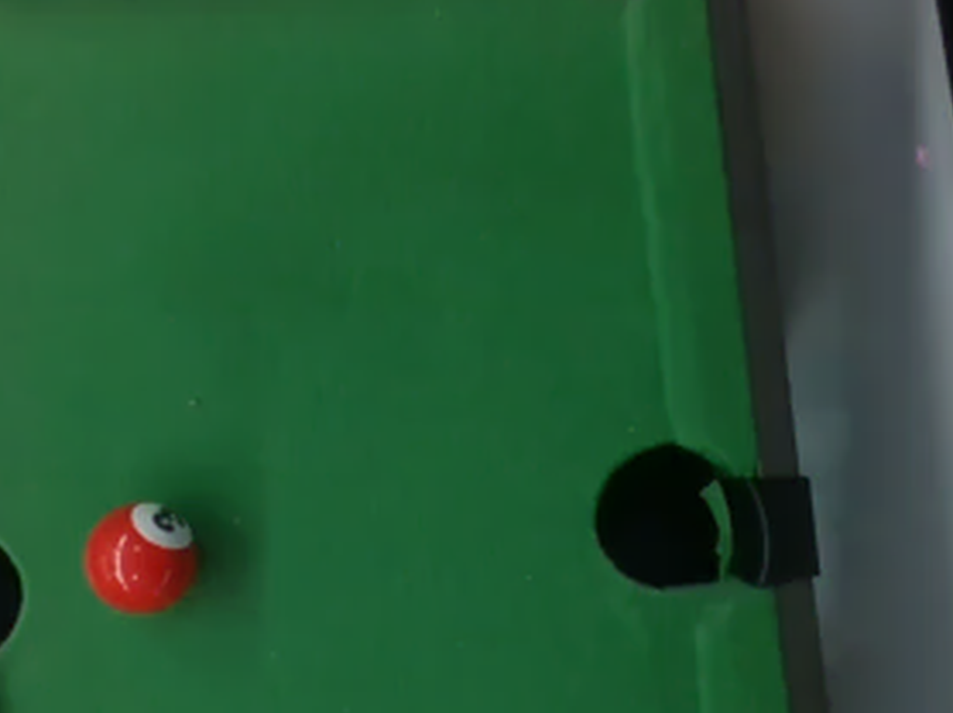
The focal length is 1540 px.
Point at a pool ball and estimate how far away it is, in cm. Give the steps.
Location: (142, 560)
Edge pixels: (87, 558), (193, 558)
Apparent size = 193 − 87 = 106 px
Real size ≈ 2.4 cm
Depth = focal length × real size ÷ apparent size = 1540 × 2.4 ÷ 106 = 34.9 cm
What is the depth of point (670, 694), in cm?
36.8
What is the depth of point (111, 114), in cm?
36.6
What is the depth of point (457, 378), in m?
0.368
